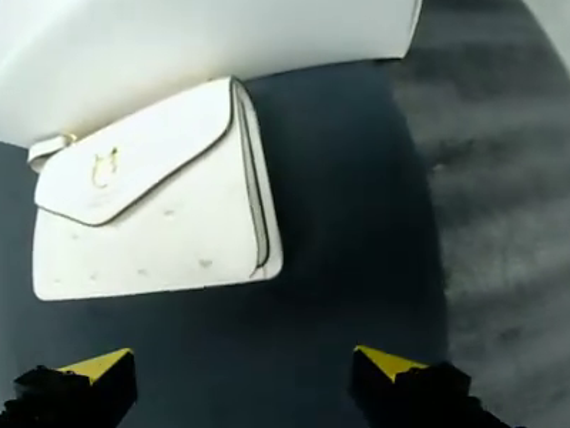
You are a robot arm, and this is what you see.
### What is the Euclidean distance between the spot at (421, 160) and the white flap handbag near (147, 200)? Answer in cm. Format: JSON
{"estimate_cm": 18.3}

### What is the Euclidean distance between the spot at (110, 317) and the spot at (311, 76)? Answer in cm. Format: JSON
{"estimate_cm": 27.4}

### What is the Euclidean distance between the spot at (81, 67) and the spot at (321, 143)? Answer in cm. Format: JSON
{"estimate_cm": 18.5}

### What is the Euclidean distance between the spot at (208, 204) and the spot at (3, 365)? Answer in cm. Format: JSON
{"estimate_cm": 48.5}

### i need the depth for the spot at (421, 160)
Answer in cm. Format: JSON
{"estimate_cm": 19.6}

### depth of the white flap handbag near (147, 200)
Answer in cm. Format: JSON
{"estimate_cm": 16.7}

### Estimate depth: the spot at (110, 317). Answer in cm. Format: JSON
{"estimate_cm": 23.4}

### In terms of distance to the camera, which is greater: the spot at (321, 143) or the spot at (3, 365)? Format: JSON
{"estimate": "spot at (3, 365)"}

